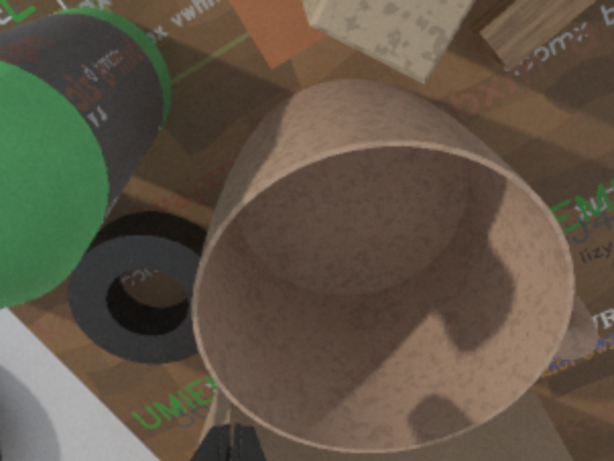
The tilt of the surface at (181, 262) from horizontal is 0 degrees.
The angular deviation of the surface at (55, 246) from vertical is 28 degrees.
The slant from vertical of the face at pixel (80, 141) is 0 degrees.
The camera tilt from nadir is 29 degrees.
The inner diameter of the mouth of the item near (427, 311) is 96 millimetres.
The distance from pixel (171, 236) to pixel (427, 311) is 99 millimetres.
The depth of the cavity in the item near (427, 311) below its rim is 72 millimetres.
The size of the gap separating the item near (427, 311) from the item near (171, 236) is 11 millimetres.
